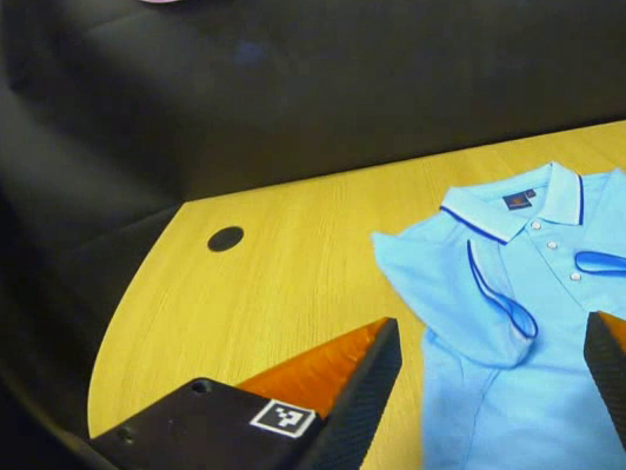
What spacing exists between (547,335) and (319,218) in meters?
0.318

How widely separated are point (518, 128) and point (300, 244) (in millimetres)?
363

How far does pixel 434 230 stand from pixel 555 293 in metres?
0.156

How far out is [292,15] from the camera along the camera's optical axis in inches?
16.07

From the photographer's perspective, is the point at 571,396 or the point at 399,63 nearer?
the point at 571,396

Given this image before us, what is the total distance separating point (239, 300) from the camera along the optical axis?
0.388 meters

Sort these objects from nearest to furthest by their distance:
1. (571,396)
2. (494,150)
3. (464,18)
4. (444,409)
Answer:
(571,396) → (444,409) → (464,18) → (494,150)

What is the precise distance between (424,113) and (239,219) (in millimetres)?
311

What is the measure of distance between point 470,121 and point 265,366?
17.29 inches

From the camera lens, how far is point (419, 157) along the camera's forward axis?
20.73 inches

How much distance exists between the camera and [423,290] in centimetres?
31.1

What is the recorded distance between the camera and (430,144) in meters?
0.507

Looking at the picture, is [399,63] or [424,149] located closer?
[399,63]

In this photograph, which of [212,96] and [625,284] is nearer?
[625,284]

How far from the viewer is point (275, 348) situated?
312 millimetres

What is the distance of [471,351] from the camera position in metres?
0.241

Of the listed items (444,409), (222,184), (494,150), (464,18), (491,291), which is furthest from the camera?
(222,184)

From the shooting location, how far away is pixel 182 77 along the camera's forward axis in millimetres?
476

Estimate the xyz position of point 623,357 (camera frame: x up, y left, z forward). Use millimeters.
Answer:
(-51, -90, 85)

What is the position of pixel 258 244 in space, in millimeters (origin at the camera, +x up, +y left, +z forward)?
(-15, 69, 470)

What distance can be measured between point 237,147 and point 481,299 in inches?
16.35

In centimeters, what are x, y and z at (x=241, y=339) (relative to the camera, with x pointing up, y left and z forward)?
(-10.8, 7.4, 33.7)

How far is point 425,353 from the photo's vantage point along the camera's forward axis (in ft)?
0.844
